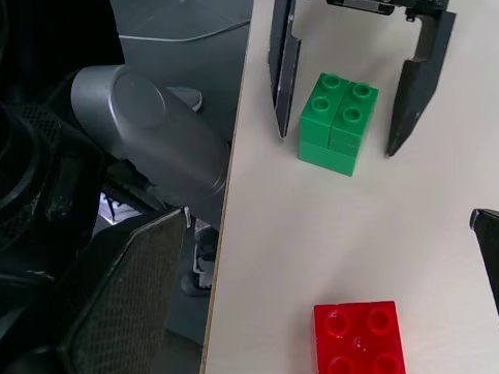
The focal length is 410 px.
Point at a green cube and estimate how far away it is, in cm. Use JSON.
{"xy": [321, 107], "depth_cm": 21.6}
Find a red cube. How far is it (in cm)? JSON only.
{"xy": [357, 335], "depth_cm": 15.2}
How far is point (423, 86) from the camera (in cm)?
22.1
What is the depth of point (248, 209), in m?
0.230
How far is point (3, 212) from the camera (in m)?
0.252
